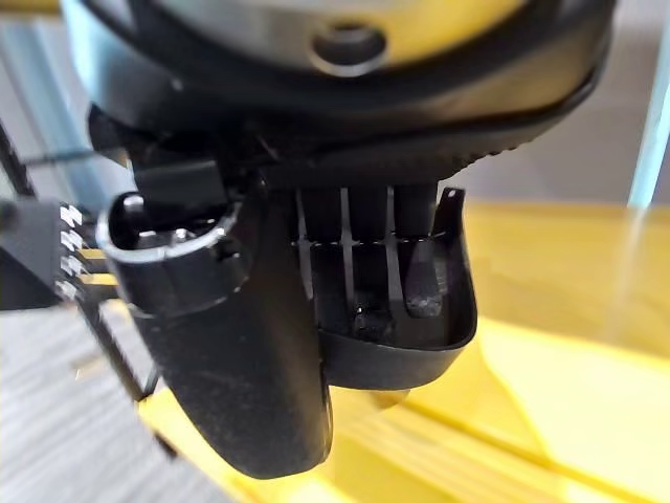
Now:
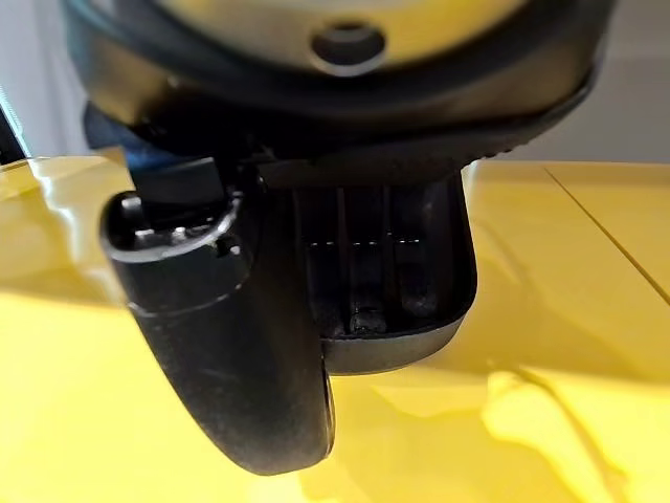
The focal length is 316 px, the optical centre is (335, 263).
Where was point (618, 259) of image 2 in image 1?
out of view
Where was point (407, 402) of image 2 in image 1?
[540, 351]
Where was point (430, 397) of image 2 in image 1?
[558, 351]
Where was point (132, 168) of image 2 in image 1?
on the gripper
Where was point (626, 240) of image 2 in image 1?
out of view
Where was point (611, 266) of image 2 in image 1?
out of view
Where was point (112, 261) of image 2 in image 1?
on the gripper
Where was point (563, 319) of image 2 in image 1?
out of view
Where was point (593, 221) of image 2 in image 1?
out of view
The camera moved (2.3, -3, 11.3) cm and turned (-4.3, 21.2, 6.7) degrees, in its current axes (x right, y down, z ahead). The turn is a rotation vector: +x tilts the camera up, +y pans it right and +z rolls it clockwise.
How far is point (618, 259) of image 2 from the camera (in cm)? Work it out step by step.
In image 1: out of view, so can't triangulate
Estimated depth ≈ 21.5 cm
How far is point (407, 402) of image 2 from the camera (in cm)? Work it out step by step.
In image 1: (540, 351)
Lens distortion: small
With the camera's turn undone = (540, 351) rotated by (4.3, -21.2, -6.7) degrees = (405, 301)
Shift in y = 301 - 402 = -101 px
Pixels from centre = 301 - 263 = 38 px
Depth = (focal length · move down - pixels from centre · move ahead) / shift = (316 · (-3) - 38 · 11.3) / (-101) = (-948 - 429.4) / (-101) = -1377.4 / (-101) = 13.6 cm
